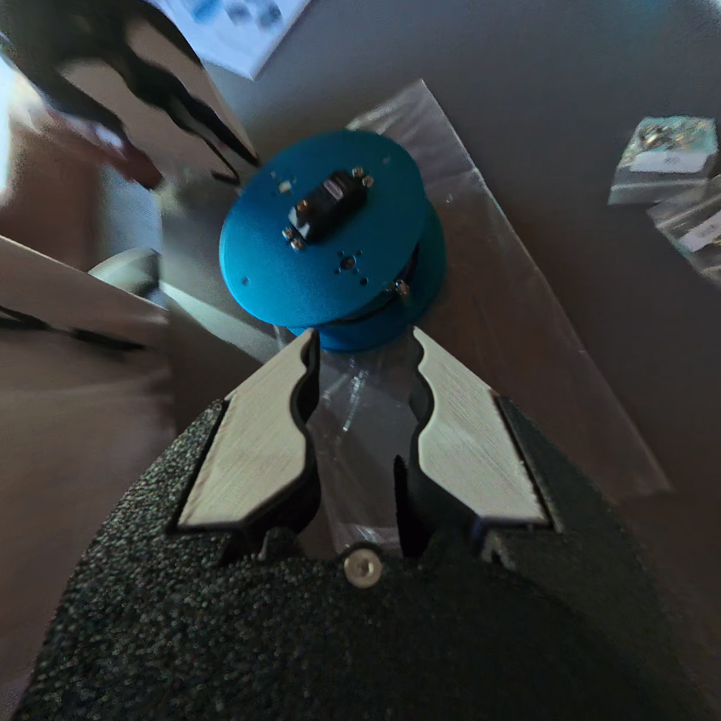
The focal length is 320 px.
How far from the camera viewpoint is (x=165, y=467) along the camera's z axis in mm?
74

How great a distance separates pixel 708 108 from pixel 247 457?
11.87 inches

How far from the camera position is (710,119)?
0.180 m

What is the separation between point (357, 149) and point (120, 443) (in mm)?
255

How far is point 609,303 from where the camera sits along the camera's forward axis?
6.90 inches

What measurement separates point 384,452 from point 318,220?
0.136 metres

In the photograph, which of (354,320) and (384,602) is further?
(354,320)

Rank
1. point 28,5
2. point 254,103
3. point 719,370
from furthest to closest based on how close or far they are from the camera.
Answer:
point 254,103 → point 28,5 → point 719,370

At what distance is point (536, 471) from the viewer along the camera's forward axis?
0.070 meters

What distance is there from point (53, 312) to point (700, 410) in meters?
0.403

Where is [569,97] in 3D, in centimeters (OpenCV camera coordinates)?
(13.9, -17.4, 21.1)

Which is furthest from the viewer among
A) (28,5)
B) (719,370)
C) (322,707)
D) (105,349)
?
(105,349)

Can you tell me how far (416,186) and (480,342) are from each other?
9.4 centimetres

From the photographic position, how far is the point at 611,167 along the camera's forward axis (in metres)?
0.192

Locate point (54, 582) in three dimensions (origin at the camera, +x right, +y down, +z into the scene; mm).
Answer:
(-182, 133, 196)

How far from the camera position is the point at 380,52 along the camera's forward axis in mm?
273

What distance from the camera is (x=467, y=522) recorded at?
0.063m

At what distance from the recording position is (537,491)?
66 mm

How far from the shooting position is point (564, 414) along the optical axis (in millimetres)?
170

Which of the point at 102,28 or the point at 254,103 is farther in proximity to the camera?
the point at 254,103

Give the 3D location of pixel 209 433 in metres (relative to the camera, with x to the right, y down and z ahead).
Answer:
(-0.038, 0.019, 0.082)

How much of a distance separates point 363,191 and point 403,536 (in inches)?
7.44

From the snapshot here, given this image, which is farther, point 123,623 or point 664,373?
point 664,373
